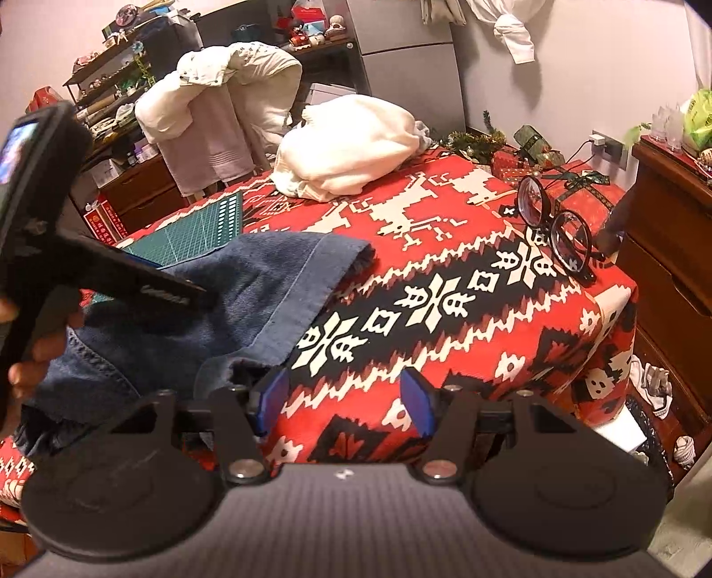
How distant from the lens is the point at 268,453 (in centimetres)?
20.1

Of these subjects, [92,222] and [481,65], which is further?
[92,222]

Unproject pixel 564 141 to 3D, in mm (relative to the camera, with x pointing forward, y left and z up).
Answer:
(1022, -902, 616)

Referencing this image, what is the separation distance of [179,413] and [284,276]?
204mm

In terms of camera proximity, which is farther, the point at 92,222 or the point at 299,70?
the point at 92,222

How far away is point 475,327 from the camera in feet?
0.761

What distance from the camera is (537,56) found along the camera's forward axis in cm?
89.0

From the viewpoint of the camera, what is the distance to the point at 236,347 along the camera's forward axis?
25.8 cm

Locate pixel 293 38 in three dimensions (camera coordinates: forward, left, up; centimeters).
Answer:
(123.7, 23.6, 122.4)

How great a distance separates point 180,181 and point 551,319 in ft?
3.688

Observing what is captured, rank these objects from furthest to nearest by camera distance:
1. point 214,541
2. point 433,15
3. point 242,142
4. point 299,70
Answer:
point 433,15 → point 242,142 → point 299,70 → point 214,541

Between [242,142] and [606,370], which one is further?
[242,142]

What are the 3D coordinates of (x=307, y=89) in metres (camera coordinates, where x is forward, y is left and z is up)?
(1.376, 0.172, 0.980)

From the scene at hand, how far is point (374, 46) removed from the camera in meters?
1.239

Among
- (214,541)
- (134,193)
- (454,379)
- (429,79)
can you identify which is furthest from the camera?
(134,193)

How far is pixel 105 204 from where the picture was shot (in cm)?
163.8

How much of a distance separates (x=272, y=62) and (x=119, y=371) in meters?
0.913

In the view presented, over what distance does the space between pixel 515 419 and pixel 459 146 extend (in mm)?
1631

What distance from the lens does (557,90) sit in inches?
35.62

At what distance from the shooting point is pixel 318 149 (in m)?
0.405

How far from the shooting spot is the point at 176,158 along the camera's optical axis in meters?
0.922

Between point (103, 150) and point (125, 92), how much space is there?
38.5cm

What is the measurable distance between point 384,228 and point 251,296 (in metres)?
0.167
